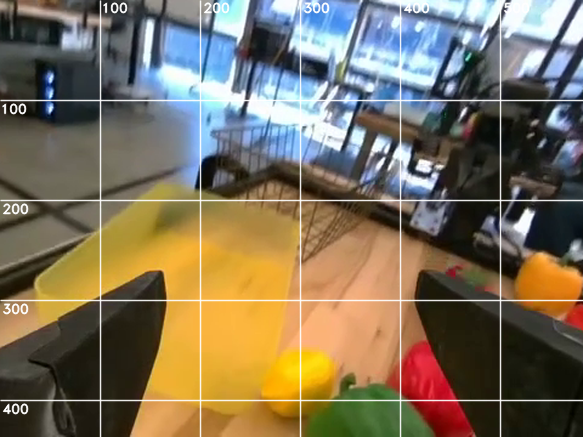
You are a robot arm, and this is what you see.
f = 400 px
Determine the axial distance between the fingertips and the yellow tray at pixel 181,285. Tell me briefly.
Still 0.285 meters.
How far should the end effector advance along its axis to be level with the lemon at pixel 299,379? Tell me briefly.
Roughly 0.143 meters ahead of the tips.
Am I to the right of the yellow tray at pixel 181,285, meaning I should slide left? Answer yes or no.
Yes.
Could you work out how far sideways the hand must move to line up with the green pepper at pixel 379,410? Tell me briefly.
Roughly 0.068 meters right for the green pepper at pixel 379,410.
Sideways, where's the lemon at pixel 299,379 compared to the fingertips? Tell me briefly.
For the lemon at pixel 299,379: 0.023 meters right.
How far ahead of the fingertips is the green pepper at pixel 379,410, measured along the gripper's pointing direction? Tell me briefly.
About 0.096 meters, forward only.
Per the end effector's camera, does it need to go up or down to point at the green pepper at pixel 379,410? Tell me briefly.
Direction: down.
